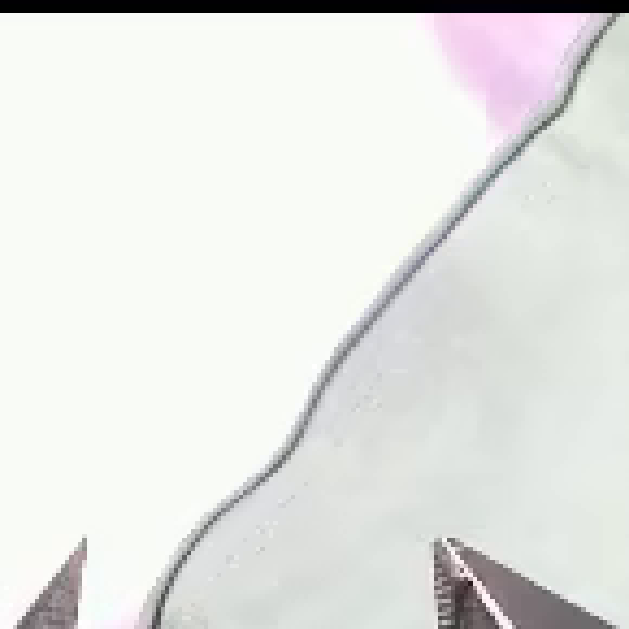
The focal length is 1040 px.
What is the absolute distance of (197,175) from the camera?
0.22m

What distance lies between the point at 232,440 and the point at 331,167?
0.07 metres

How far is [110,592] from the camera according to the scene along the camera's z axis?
0.879ft

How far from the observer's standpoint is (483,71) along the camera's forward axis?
23.9cm

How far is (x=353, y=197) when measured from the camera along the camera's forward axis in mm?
238

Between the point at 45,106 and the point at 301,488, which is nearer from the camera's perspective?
the point at 45,106

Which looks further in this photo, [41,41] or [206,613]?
[206,613]

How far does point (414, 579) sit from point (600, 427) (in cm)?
7.3

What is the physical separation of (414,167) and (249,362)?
5.9 cm

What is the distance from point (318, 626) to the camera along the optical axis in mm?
312

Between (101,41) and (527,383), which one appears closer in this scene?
(101,41)

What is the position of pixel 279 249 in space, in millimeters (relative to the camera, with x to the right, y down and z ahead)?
(-8, -15, 236)

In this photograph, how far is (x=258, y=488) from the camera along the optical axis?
0.27m

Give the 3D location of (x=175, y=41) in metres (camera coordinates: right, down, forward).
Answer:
(-0.027, -0.053, 0.204)

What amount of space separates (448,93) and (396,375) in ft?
0.24

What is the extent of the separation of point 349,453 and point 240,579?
48 mm

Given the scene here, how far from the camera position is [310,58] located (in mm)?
218

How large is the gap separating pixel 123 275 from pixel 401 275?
7.0 cm

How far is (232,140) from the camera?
0.22 meters

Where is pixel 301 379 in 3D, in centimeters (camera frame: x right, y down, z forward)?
(-0.3, 1.6, 25.8)

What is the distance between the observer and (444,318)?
270 mm
